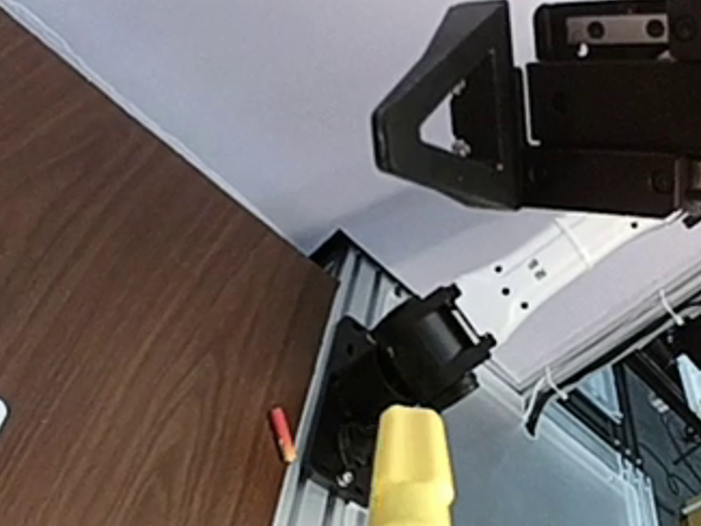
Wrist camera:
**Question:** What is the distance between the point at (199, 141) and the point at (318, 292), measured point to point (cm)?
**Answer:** Approximately 20.3 cm.

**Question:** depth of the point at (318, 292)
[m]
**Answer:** Approximately 0.718 m.

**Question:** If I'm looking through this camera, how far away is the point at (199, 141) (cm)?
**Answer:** Approximately 74.4 cm.

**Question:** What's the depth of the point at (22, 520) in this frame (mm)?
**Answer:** Approximately 376 mm.

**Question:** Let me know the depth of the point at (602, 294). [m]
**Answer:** Approximately 0.780 m.

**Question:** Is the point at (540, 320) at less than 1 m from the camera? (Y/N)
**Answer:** Y.

